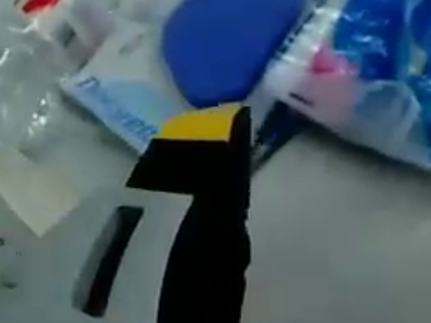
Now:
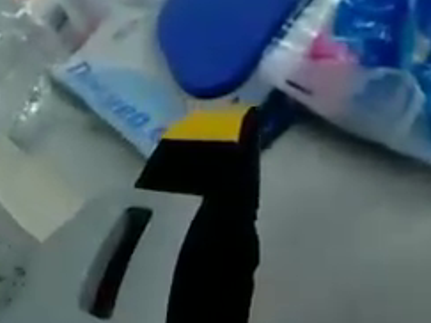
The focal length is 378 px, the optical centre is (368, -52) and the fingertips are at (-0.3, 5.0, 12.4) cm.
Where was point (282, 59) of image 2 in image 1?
[285, 73]
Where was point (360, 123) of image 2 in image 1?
[360, 131]
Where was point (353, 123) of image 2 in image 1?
[353, 132]
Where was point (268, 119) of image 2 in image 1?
[272, 130]
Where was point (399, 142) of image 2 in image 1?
[397, 150]
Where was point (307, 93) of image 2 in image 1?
[309, 104]
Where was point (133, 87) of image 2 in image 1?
[141, 100]
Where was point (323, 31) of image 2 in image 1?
[324, 45]
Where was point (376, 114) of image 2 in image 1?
[375, 123]
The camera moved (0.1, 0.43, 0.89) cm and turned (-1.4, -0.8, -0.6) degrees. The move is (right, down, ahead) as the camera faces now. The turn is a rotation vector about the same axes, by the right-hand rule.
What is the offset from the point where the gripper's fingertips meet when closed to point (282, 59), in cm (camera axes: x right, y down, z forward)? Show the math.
Match in image 1: (285, 73)
Lens distortion: small
With the camera's turn undone = (285, 73) rotated by (1.4, 0.8, 0.6) degrees = (290, 62)
Disparity in x = 290 - 282 = 8 px, too small to triangulate
Estimated depth ≈ 16.5 cm
Right of the camera ≈ -3.9 cm
Down from the camera ≈ 5.1 cm
From the fingertips = (right, down, depth) - fingertips = (-3.9, 5.1, 16.5) - (-0.3, 5.0, 12.4) = (-3.6, 0.1, 4.1) cm
Would closing now pinch that exact spot? no
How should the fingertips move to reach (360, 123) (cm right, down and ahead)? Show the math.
Match in image 1: (360, 131)
Lens distortion: too large to triangulate
Estimated depth ≈ 14.2 cm
Right of the camera ≈ -0.3 cm
Down from the camera ≈ 7.1 cm
From the fingertips = (right, down, depth) - fingertips = (-0.3, 7.1, 14.2) - (-0.3, 5.0, 12.4) = (0.0, 2.1, 1.8) cm
Would closing now pinch that exact spot? no
